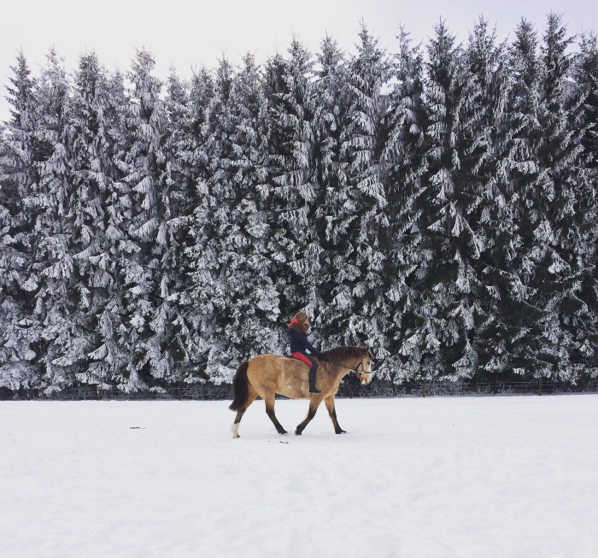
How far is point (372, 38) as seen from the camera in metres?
27.9

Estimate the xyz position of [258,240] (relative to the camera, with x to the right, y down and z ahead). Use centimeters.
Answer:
(-217, -206, 2645)

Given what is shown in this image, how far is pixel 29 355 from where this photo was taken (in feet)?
88.5

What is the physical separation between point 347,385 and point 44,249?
60.1 ft

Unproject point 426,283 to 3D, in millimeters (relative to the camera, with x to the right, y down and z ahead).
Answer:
(6671, 223, 25797)

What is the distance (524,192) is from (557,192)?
5.62 feet

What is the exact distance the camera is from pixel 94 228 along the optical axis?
28125 millimetres

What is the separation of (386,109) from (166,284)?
16.1 m

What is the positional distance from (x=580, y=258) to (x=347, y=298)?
11916mm

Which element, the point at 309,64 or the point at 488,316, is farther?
the point at 309,64

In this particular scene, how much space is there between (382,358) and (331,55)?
17527 mm

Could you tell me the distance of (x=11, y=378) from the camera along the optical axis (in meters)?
26.5

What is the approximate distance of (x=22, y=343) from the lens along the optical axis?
27.2m

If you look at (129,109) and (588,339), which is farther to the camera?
(129,109)

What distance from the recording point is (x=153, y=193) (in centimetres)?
2798

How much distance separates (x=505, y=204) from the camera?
24734 mm

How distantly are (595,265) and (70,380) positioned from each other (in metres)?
28.0

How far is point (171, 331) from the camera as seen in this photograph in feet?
87.9

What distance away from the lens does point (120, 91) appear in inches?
1239

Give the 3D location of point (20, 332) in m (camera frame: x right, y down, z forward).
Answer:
(-15.22, 2.95, 27.03)
